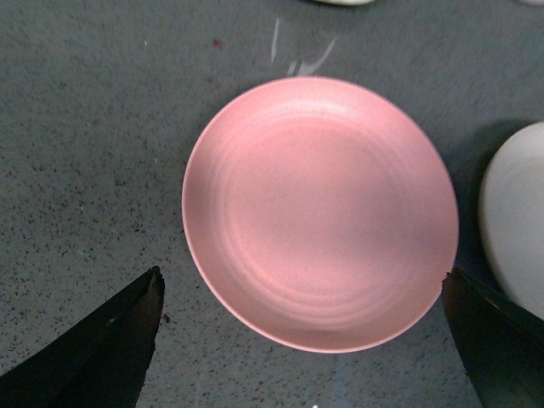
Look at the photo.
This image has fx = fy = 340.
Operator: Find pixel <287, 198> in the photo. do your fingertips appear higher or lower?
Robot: lower
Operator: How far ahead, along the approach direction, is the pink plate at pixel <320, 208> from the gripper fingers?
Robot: 17.2 centimetres
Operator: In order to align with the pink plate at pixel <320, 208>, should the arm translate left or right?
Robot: right
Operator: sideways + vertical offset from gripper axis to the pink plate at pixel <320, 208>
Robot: right: 3.2 centimetres, down: 7.4 centimetres
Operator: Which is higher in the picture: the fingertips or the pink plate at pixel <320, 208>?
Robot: the pink plate at pixel <320, 208>
